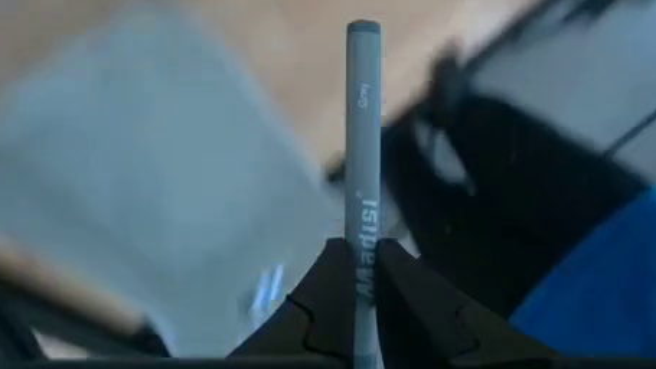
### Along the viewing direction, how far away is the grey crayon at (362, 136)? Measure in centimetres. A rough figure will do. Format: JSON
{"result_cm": 10}

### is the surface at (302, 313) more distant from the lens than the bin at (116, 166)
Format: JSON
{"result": false}

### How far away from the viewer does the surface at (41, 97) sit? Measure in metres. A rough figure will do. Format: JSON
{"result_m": 0.25}

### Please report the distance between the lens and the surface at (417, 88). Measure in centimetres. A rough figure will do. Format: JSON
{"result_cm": 36}

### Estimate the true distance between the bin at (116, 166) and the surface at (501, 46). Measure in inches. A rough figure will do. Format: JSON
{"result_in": 12}

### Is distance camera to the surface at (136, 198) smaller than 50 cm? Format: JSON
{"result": true}

